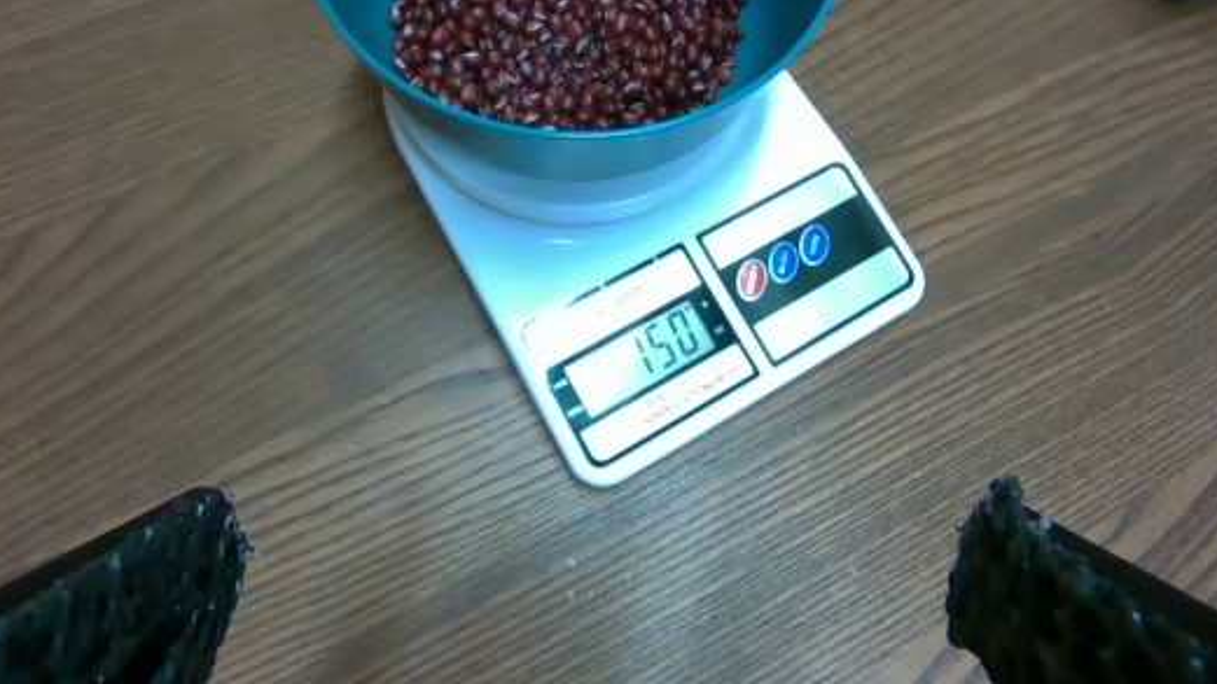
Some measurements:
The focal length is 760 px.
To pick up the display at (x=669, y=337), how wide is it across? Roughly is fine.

I'd estimate 2 centimetres.

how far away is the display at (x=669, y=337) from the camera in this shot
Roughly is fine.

I'd say 27 centimetres.

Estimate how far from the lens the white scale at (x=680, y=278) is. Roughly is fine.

The camera is 28 centimetres from the white scale at (x=680, y=278).

